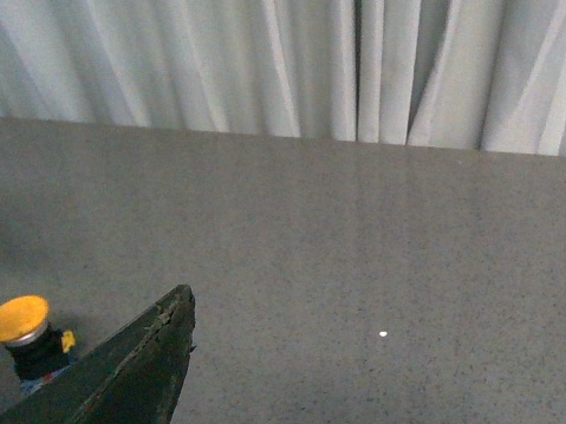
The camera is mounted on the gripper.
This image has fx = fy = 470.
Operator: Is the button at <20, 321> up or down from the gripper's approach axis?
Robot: down
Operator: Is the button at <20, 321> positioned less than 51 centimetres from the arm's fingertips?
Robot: yep
